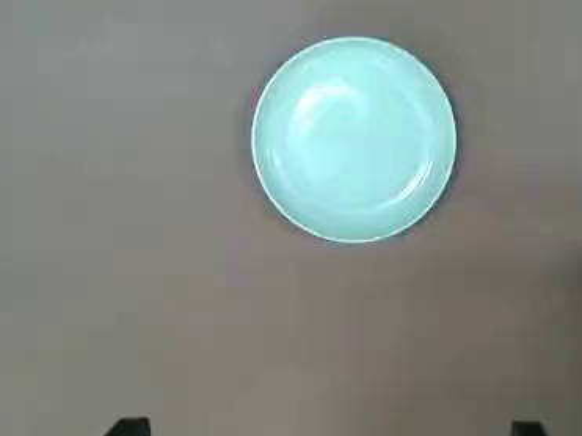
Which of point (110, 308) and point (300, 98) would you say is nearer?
point (300, 98)

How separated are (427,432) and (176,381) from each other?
28.4 centimetres

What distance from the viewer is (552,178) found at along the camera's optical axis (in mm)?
598

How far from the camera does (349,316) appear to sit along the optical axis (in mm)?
649

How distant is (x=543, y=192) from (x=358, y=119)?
20.4cm

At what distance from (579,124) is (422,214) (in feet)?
0.60

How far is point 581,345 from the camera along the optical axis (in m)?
0.62

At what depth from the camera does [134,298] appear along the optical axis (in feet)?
2.21

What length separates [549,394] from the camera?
637 millimetres

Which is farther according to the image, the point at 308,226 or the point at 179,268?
the point at 179,268

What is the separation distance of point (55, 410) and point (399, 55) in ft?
1.76

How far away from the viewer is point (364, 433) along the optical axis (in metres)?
0.67

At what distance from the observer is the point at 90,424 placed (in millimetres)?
708

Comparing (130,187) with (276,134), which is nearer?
(276,134)

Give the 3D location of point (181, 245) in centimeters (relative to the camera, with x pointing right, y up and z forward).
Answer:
(-11.3, -2.9, 65.8)

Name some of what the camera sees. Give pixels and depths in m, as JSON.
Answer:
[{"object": "plate", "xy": [352, 140], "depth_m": 0.608}]

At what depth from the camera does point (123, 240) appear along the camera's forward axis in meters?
0.67

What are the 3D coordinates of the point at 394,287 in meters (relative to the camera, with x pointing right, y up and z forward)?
(0.110, -0.074, 0.637)
